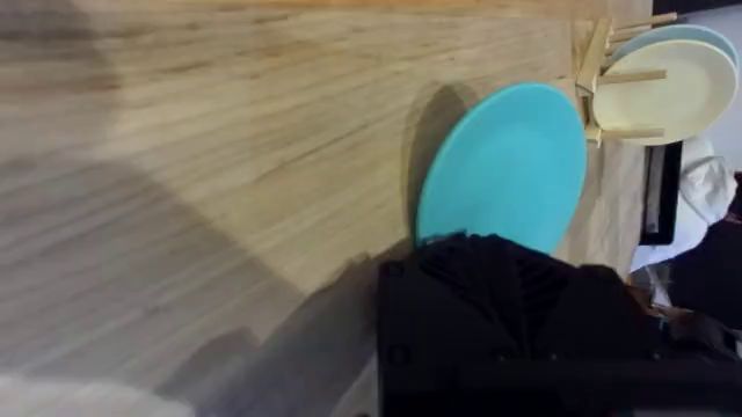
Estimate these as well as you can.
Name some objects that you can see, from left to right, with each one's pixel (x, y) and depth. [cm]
light blue plate: [513, 168]; 18.2 cm
wooden dish rack: [606, 37]; 43.6 cm
light blue plate: [676, 31]; 37.8 cm
cream plate: [700, 82]; 38.6 cm

